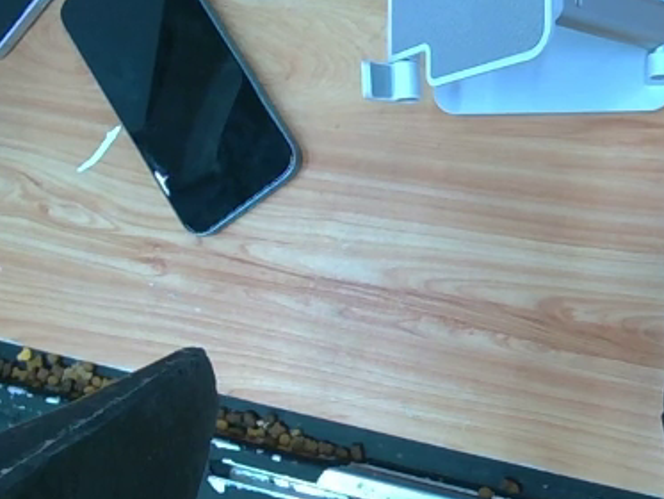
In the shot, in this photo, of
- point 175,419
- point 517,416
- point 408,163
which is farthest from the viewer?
point 408,163

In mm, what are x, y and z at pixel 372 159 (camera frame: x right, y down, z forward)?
(21, -44, 376)

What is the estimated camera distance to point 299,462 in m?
0.385

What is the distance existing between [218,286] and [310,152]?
0.083 meters

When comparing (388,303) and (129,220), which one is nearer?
(388,303)

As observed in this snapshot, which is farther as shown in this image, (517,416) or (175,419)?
(517,416)

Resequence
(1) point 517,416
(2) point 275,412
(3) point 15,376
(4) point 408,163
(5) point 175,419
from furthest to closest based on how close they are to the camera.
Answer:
(3) point 15,376
(2) point 275,412
(4) point 408,163
(1) point 517,416
(5) point 175,419

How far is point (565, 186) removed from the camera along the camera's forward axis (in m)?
0.343

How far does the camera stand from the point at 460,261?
35.9 centimetres

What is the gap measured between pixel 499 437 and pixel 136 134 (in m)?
0.237

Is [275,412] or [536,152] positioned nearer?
[536,152]

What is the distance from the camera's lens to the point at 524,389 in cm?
34.6

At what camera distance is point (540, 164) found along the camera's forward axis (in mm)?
347

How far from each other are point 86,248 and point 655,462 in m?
0.307

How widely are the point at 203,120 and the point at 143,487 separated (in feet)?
0.971

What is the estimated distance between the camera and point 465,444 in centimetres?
35.5

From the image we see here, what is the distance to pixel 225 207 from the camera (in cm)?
39.4

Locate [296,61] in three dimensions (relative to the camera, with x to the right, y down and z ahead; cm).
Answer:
(-1.6, -9.3, 39.1)

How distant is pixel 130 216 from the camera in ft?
1.379

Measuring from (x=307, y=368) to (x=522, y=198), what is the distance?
13.4 centimetres

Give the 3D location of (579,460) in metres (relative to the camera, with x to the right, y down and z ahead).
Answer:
(0.114, 0.097, 0.336)

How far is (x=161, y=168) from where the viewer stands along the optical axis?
16.01 inches

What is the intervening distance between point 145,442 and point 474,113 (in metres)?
0.267
